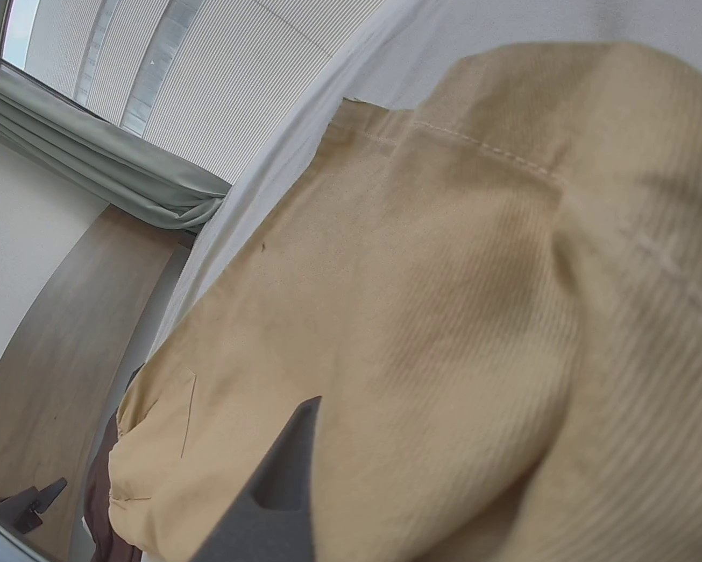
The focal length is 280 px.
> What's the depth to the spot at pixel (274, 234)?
20.0 centimetres
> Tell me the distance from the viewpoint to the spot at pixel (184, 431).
17.1 centimetres
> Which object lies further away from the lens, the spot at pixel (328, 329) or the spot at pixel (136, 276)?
The spot at pixel (136, 276)
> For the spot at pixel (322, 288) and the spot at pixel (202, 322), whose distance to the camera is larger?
The spot at pixel (202, 322)
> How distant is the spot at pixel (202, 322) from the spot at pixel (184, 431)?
9.3 centimetres
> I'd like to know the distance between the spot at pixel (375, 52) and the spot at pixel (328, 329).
34.7 centimetres
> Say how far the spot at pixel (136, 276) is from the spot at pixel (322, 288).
118.9 centimetres
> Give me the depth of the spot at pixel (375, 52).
28.1 centimetres
